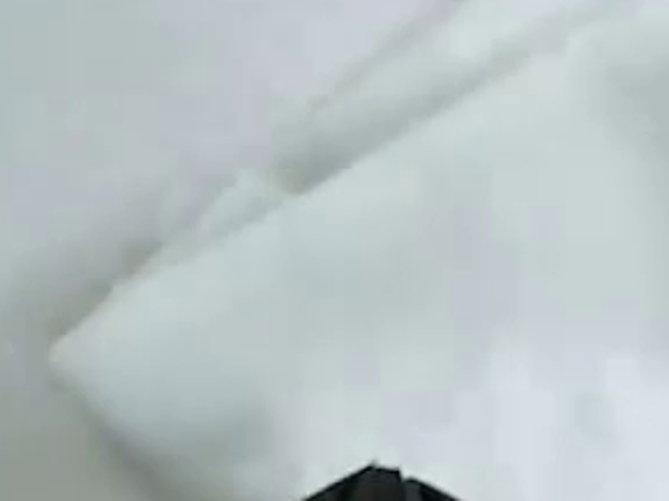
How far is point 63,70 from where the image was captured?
182 millimetres

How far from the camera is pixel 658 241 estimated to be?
0.562 ft

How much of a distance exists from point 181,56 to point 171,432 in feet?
0.21

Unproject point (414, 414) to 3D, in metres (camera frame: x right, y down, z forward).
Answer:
(0.014, 0.029, 0.182)

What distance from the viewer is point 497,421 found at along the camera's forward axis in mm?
179

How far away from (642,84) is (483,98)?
2.6 cm

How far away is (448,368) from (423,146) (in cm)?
3.8

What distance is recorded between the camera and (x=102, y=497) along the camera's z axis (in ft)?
0.63

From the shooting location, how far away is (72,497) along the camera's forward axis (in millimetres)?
192

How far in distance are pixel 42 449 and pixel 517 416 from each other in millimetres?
85

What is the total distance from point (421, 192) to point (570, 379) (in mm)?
41

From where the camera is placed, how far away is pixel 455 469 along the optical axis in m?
0.18

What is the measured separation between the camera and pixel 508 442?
0.18 metres

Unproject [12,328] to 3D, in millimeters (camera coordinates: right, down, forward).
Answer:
(-56, 14, 189)

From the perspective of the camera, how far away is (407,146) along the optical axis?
0.17 m

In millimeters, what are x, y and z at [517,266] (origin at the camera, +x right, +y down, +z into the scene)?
(31, 3, 175)

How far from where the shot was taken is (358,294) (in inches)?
7.06

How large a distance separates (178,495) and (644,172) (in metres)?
0.10
